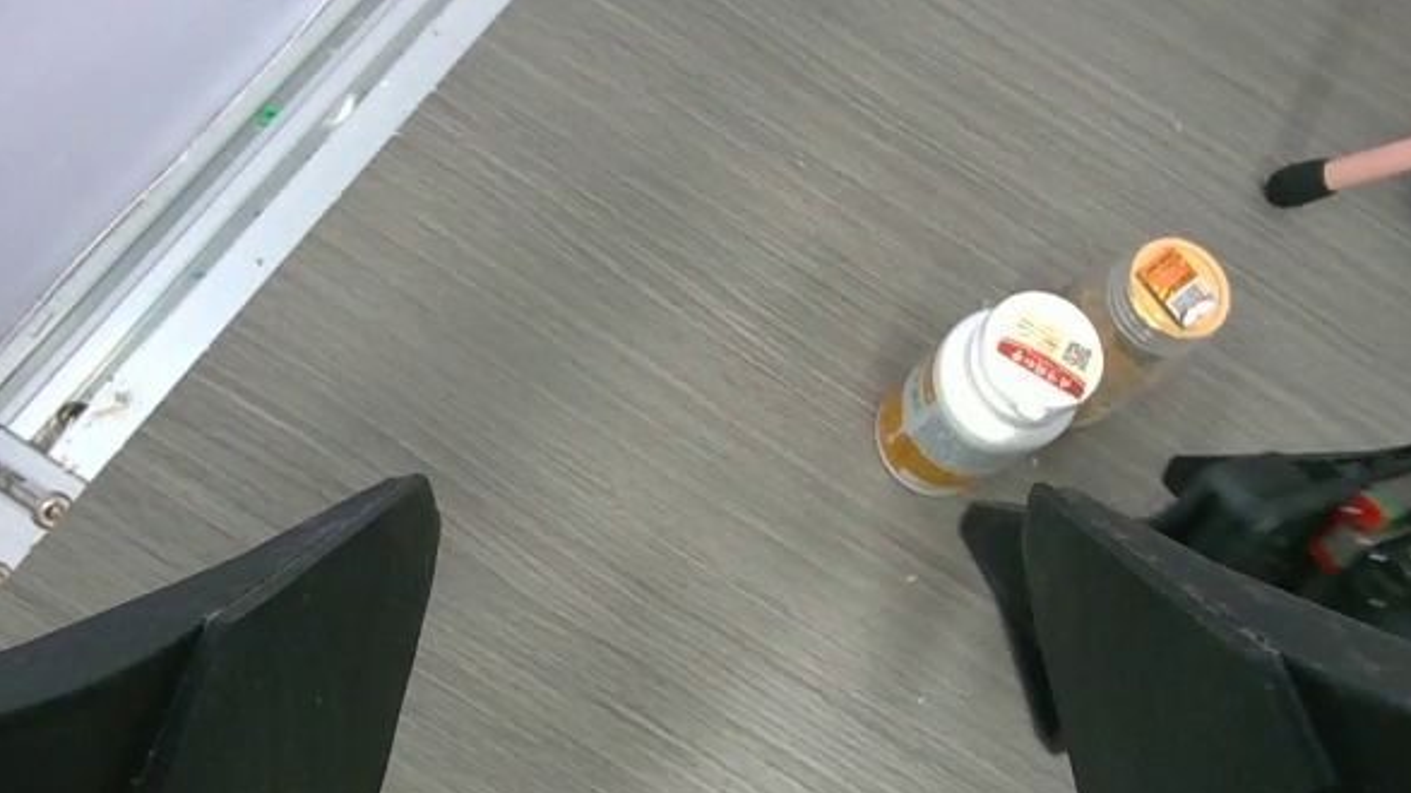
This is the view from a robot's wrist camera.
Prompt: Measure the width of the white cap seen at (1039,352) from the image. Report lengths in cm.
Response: Close to 3.9 centimeters.

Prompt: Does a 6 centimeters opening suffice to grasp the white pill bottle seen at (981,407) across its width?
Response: yes

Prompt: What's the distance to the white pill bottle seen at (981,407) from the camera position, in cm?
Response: I'd estimate 33.0 centimeters.

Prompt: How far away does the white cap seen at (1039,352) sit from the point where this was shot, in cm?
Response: That's 31.9 centimeters.

